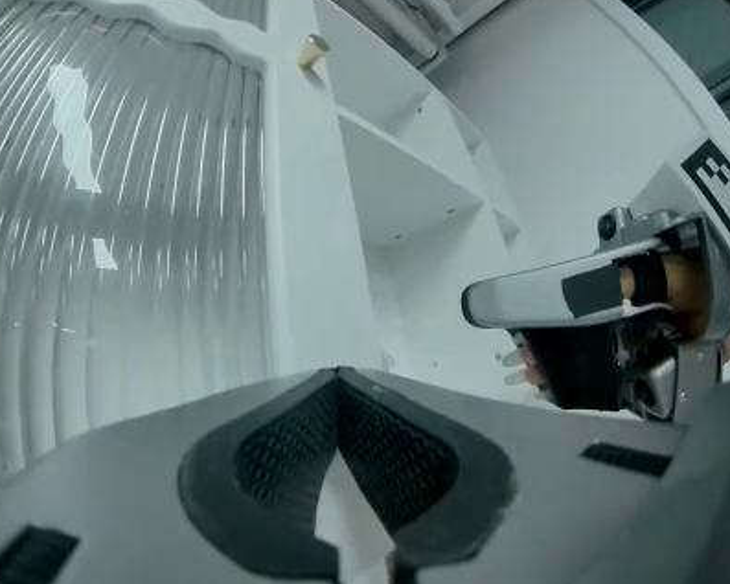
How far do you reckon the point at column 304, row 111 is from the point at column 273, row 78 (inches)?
approx. 1.2 inches
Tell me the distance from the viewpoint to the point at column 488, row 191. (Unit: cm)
approx. 71.5 centimeters
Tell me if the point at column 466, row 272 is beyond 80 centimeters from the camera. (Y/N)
N
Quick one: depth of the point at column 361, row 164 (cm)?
approx. 30.2 centimeters
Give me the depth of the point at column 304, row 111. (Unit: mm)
approx. 148 millimeters
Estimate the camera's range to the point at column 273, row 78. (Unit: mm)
approx. 136 millimeters
